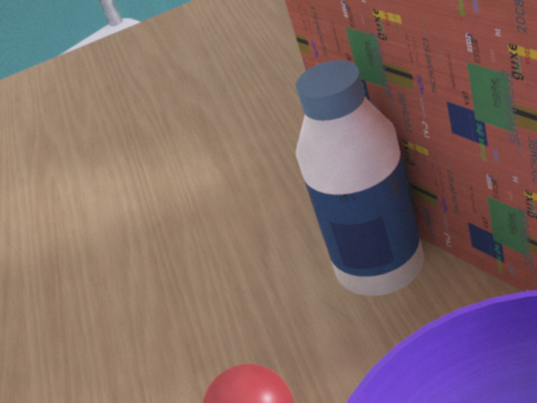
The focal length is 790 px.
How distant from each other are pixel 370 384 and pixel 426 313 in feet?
0.308

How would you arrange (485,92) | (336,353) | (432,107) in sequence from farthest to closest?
(336,353) → (432,107) → (485,92)

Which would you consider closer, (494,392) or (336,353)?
(494,392)

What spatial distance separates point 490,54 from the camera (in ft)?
1.019

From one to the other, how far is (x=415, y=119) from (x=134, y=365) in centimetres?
20.1

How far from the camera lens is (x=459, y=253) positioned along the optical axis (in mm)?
420

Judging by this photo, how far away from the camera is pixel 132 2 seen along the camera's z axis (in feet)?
9.499

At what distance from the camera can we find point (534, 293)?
1.072 ft

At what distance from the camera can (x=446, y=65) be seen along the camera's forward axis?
0.335 metres

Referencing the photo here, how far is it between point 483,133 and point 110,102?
0.405 metres

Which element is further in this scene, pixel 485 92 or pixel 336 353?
pixel 336 353

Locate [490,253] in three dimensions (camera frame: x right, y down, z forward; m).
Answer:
(0.111, 0.026, 0.396)

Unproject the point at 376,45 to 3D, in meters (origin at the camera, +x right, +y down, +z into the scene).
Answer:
(0.050, -0.072, 0.366)

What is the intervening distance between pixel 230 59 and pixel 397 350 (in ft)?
1.309

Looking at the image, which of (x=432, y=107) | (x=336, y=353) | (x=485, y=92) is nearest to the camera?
(x=485, y=92)

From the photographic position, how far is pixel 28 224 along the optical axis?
0.567m

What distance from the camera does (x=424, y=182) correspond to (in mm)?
404

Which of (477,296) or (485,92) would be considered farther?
(477,296)

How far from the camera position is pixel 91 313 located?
475 millimetres

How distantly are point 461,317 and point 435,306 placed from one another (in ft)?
0.241

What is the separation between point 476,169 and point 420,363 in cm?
9.4

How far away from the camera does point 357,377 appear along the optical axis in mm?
384

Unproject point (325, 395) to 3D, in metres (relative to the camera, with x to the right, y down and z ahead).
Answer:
(0.028, 0.093, 0.381)
